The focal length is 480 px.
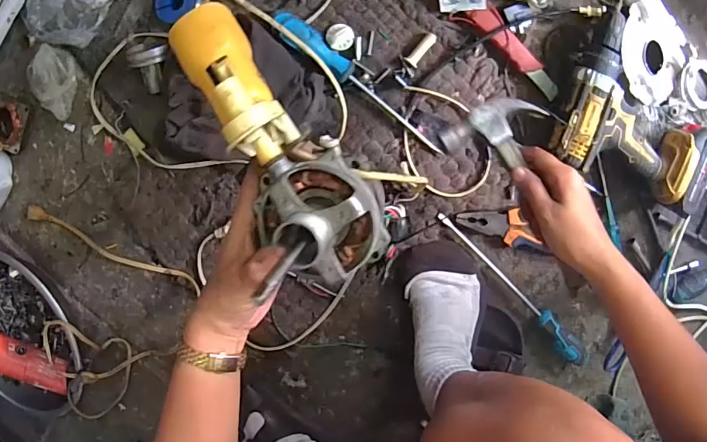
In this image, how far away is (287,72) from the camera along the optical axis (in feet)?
1.603

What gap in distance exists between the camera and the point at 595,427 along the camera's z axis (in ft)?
0.646

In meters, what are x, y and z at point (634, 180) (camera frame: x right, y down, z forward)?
(0.359, -0.055, 0.535)

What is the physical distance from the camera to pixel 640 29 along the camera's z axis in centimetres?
46.3

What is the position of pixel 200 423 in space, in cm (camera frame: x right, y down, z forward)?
(-11.4, 15.3, 32.5)

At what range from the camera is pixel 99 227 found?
0.612 metres

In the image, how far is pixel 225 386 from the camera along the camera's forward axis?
1.118 feet

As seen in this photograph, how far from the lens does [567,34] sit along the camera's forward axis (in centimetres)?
52.0

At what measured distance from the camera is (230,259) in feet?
1.065

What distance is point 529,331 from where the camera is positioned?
621 mm

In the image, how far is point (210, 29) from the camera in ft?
1.056

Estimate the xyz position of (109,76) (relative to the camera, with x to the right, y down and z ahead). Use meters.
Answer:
(-0.313, -0.191, 0.543)
